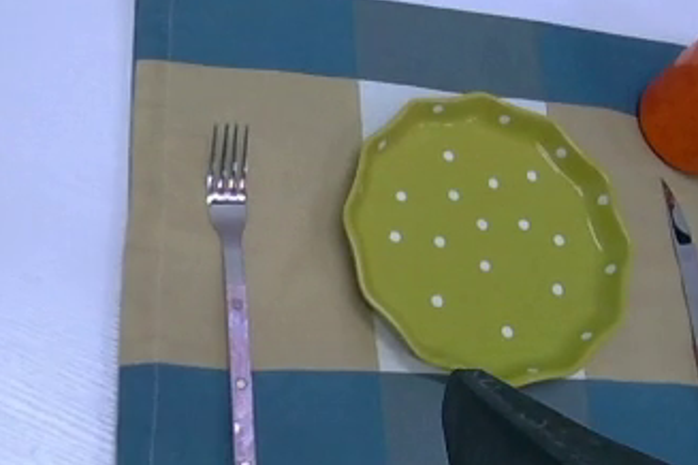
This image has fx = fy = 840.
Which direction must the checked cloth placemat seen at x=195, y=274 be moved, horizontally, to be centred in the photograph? Right.
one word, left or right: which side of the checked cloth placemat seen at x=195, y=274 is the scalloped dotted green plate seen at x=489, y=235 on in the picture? Right.
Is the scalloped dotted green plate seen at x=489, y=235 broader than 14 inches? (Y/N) N.
